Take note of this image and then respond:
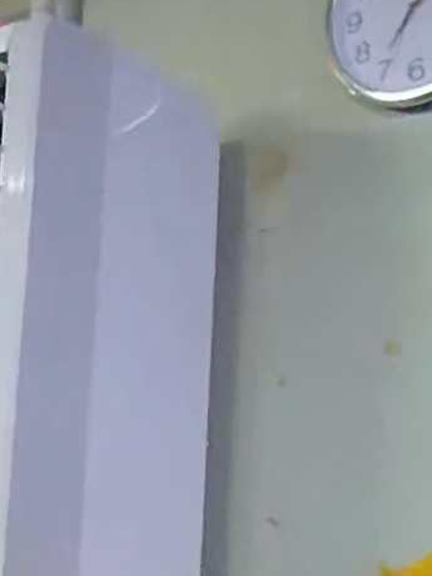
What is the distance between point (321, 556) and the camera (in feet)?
3.418

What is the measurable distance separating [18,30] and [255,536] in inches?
30.04

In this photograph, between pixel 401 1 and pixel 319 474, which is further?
pixel 319 474

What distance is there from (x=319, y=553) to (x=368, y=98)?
637mm

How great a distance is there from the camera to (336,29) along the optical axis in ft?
3.283

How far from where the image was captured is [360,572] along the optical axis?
1003mm

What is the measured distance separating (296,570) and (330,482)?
0.432 feet

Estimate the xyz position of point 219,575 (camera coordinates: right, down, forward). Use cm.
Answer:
(0.6, 43.0, 111.6)

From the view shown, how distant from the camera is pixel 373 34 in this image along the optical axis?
38.31 inches

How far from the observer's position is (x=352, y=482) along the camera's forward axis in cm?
107.4

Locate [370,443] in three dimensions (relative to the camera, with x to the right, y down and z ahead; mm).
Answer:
(229, 228, 1083)

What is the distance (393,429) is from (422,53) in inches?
20.68

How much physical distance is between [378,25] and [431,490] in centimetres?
63.0

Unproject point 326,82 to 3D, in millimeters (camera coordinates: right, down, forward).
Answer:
(171, -316, 1118)

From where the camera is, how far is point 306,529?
3.519 ft

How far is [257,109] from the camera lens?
1215 mm

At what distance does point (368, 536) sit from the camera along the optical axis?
101.8cm

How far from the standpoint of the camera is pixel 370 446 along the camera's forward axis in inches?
42.54

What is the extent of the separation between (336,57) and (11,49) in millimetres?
470
